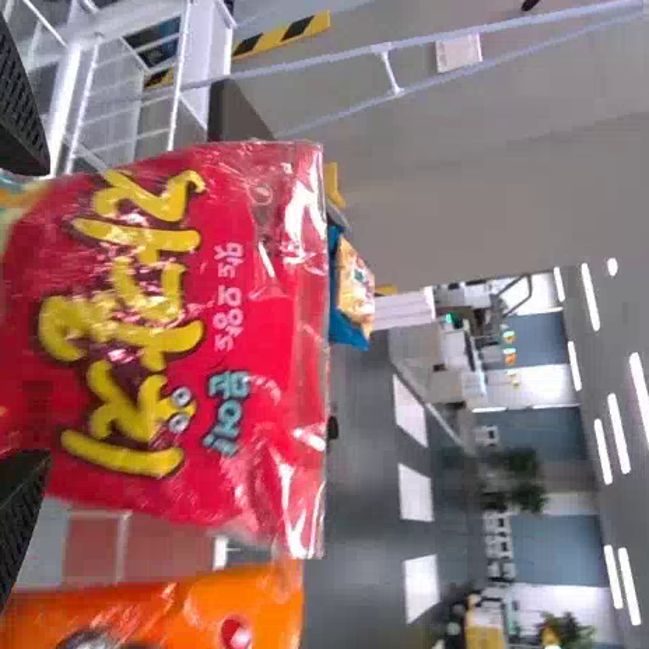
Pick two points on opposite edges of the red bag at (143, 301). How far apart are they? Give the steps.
Real size ~ 13.4 cm
Edge pixels: (141, 510), (146, 161)
Size in pixels = sqrt((146 - 141)**2 + (510 - 161)**2) = 349 px
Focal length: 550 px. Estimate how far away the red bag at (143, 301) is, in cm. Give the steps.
Distance = focal length * real size / size in pixels = 550 * 13.4 / 349 = 21.1 cm
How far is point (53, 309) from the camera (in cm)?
18.7
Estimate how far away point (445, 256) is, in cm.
186.8
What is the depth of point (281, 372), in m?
0.206
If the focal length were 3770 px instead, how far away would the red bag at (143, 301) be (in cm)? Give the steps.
Distance = focal length * real size / size in pixels = 3770 * 13.4 / 349 = 144.8 cm
